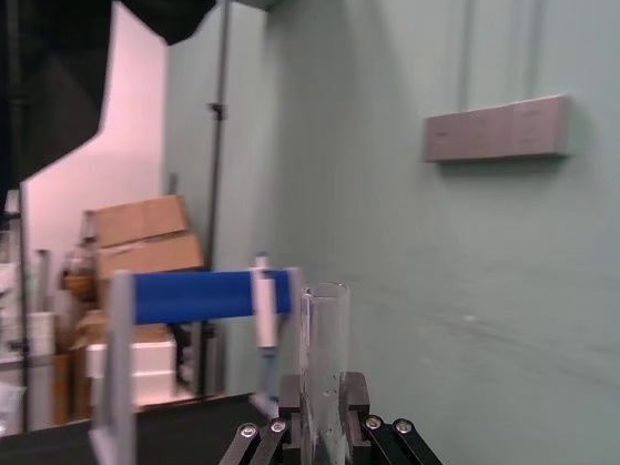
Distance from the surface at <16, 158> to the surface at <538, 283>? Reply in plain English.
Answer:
Roughly 111.9 centimetres in a straight line.
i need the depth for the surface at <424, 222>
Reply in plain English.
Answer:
It's 91.2 centimetres away.
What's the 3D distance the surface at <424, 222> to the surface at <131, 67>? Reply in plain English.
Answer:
Roughly 223.0 centimetres.
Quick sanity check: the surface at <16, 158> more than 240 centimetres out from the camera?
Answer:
No
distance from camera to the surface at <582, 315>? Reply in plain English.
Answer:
Roughly 66.0 centimetres.
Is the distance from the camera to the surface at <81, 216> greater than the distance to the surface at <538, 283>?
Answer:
Yes
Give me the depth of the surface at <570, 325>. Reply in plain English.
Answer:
Roughly 67.3 centimetres.
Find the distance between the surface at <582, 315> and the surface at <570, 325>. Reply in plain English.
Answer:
approx 2.4 centimetres
